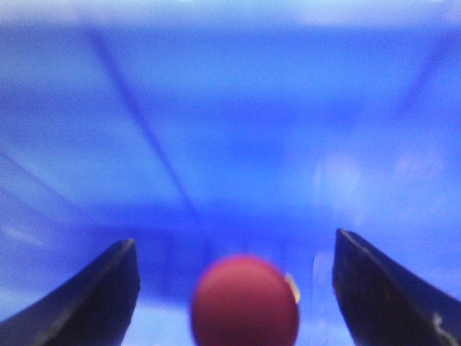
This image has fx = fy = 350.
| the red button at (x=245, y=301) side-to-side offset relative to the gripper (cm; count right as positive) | 0.4 |
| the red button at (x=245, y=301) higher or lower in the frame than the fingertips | lower |
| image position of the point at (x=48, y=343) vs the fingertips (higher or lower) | lower |
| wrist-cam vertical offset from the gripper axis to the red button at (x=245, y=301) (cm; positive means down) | 1.8 |
